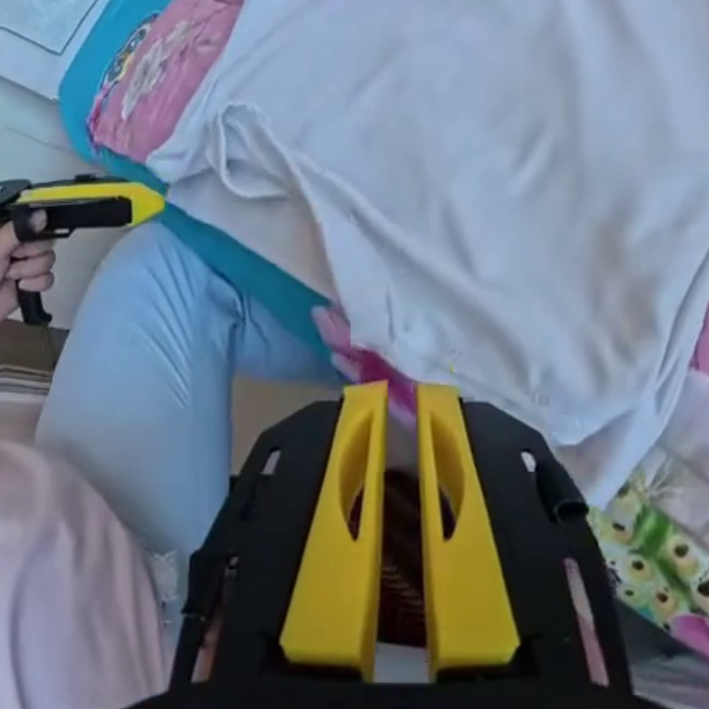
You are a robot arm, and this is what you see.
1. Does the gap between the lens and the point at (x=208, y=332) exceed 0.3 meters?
Yes.
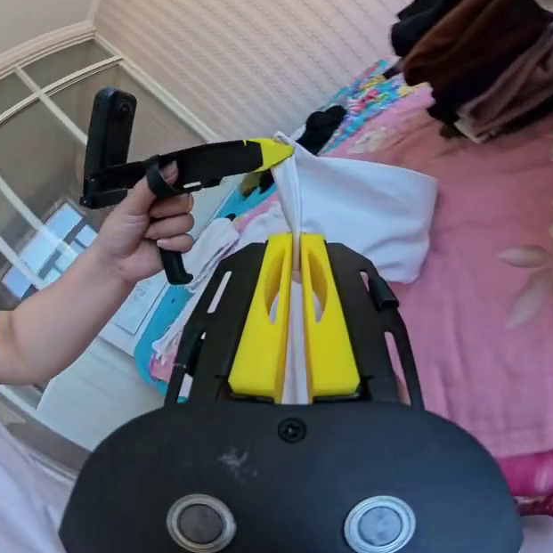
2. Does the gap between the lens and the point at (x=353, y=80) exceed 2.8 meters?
No.
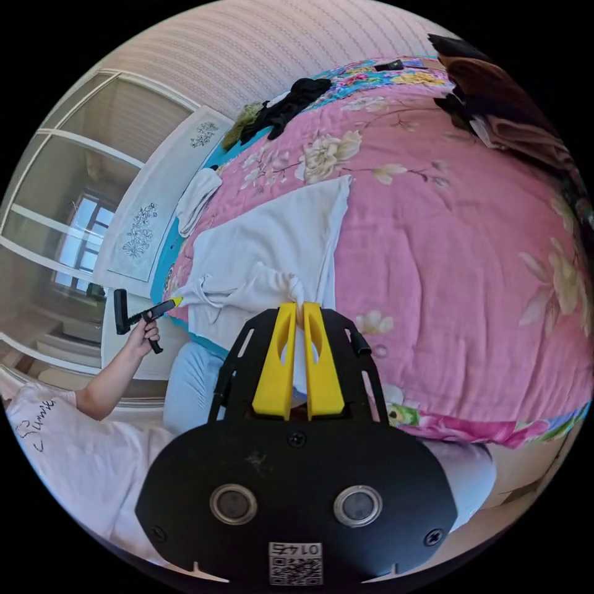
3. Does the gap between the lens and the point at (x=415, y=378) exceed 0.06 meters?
Yes.
